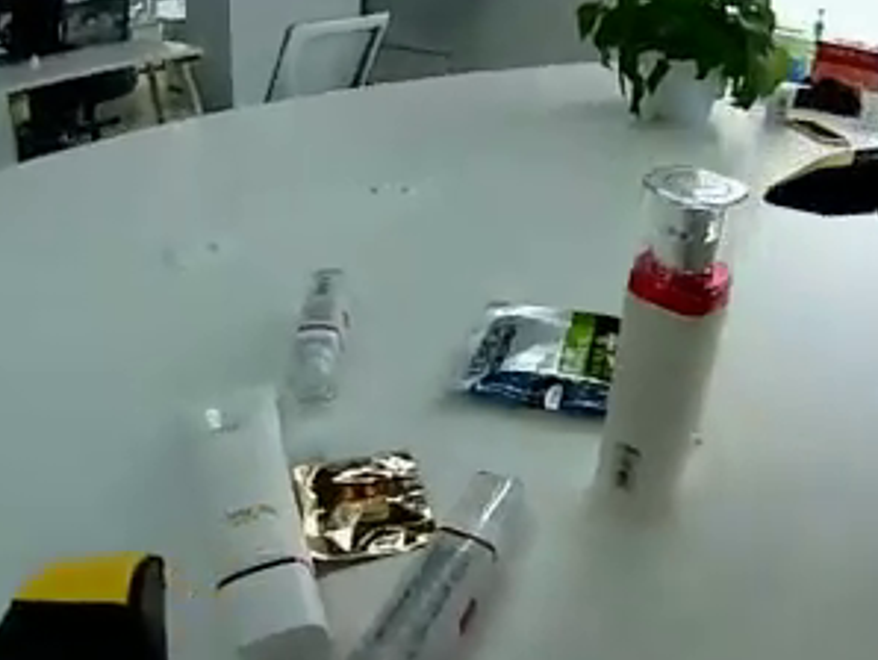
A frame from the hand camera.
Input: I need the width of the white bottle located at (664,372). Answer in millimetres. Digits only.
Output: 41
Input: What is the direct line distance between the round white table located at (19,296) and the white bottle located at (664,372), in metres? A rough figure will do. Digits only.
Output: 0.54
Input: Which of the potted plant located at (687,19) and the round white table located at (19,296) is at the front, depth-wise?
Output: round white table
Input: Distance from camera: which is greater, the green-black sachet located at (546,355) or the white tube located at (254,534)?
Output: green-black sachet
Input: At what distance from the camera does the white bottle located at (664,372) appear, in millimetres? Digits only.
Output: 254
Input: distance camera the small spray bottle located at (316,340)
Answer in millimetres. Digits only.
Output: 369
